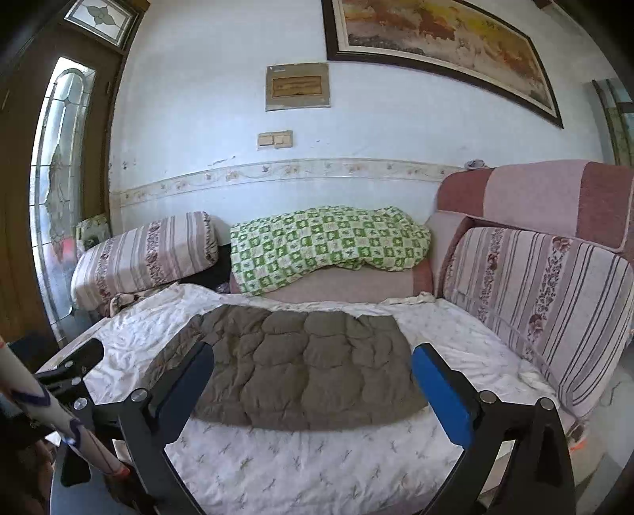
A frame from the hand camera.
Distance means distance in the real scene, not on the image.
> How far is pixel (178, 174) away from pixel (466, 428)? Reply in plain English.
They're about 142.7 centimeters apart.
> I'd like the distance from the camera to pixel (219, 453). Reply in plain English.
The depth is 29.4 centimeters.
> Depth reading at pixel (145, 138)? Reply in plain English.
About 102.7 centimeters from the camera.
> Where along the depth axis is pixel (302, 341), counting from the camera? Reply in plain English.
Estimated at 48.9 centimeters.
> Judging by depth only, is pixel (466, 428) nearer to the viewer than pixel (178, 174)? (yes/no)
Yes.
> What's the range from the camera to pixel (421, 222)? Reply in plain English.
Its depth is about 115.1 centimeters.
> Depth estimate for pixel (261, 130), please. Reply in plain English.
The depth is 104.6 centimeters.
